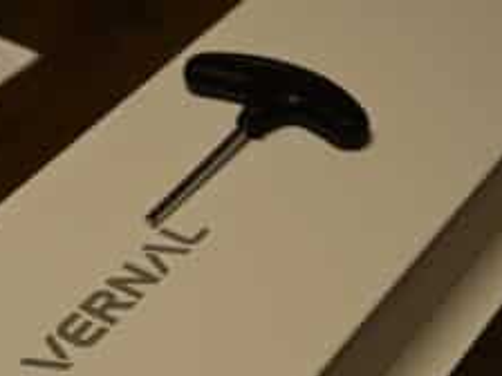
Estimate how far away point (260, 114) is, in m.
0.47
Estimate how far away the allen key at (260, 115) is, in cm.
47.9
